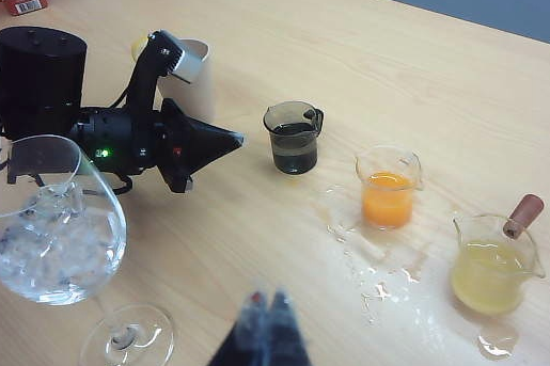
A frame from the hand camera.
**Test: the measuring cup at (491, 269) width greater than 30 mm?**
Yes.

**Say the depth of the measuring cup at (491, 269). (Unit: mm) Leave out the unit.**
407

